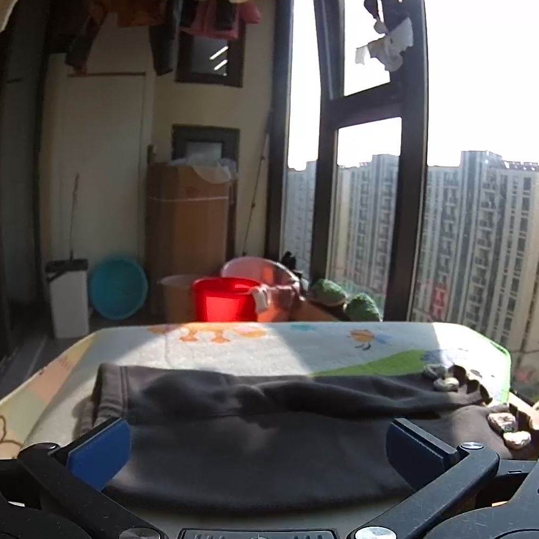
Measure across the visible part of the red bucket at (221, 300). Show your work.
Real size ~ 26.1 cm
Edges: (193, 299), (253, 299)
Apparent size = 253 - 193 = 60 px
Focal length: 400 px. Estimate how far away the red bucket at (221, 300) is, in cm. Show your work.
Distance = focal length * real size / apparent size = 400 * 26.1 / 60 = 174.0 cm
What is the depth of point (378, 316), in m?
1.55
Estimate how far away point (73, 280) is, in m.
1.83
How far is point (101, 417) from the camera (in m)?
0.33
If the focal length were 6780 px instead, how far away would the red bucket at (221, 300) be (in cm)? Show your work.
Distance = focal length * real size / apparent size = 6780 * 26.1 / 60 = 2949.3 cm
